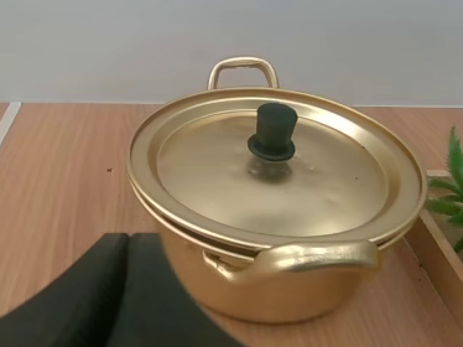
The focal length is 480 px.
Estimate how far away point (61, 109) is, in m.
0.47
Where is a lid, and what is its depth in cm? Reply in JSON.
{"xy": [253, 174], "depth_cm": 26.2}
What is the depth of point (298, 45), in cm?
46.2
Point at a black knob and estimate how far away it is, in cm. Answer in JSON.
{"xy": [271, 145], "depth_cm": 27.2}
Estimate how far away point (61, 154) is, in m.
0.41
